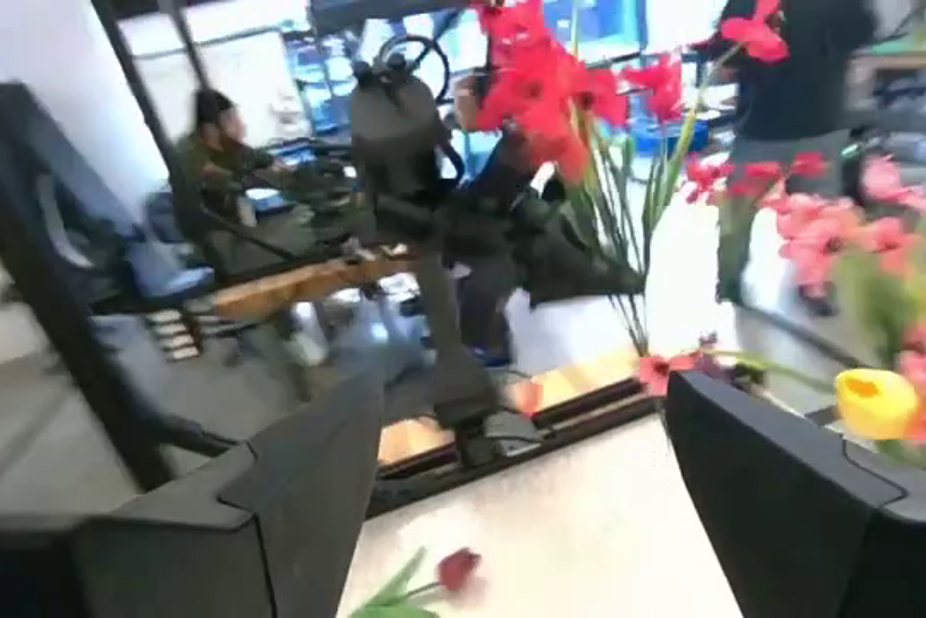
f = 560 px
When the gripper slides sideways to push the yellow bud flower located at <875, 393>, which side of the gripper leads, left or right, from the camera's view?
right
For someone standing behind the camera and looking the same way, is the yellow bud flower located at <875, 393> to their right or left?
right
